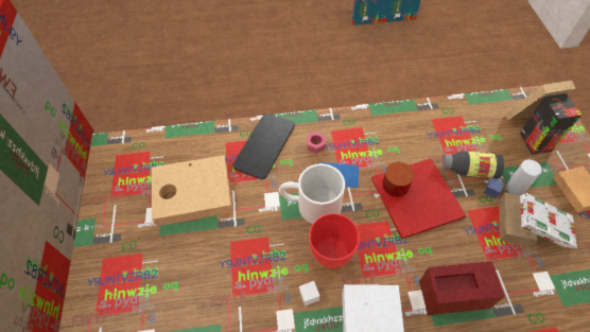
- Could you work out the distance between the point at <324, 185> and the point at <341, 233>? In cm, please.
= 10.8
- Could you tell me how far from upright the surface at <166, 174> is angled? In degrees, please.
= 90
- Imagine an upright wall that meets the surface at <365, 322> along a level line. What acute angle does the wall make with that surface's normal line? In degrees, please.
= 0
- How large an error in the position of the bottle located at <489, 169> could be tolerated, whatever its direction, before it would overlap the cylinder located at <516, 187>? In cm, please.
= 1.8
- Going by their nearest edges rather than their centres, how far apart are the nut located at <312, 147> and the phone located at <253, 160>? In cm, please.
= 3.9
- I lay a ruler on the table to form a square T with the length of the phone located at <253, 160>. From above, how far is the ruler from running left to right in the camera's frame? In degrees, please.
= 25
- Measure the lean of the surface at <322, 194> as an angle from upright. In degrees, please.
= 89
